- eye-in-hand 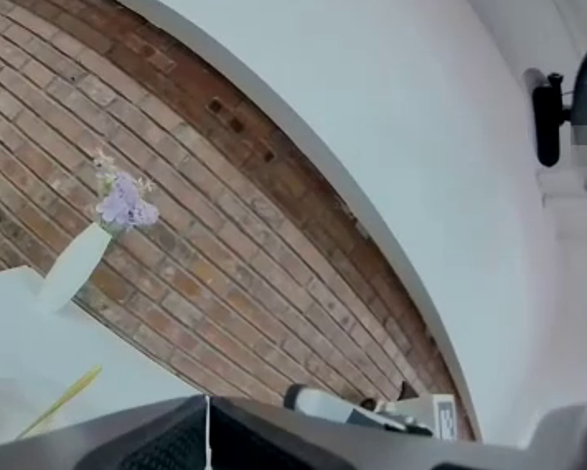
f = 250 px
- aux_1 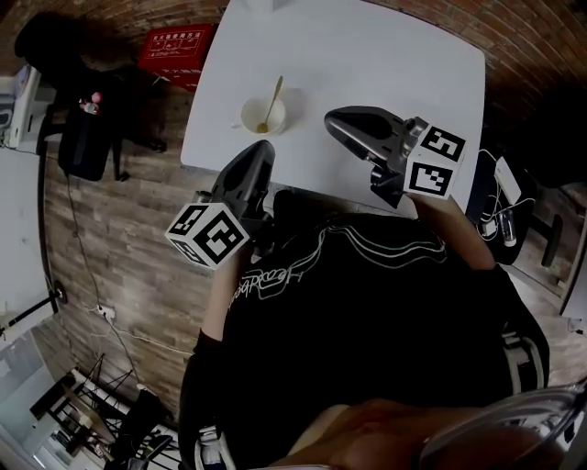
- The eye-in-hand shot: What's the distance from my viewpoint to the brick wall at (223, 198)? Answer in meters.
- Its depth is about 0.647 m.
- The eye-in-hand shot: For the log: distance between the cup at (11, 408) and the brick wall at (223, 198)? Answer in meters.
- It's about 0.613 m.
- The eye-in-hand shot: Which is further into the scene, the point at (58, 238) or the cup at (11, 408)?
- The point at (58, 238).
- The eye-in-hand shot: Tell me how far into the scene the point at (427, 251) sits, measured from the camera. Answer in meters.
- Somewhere near 0.815 m.
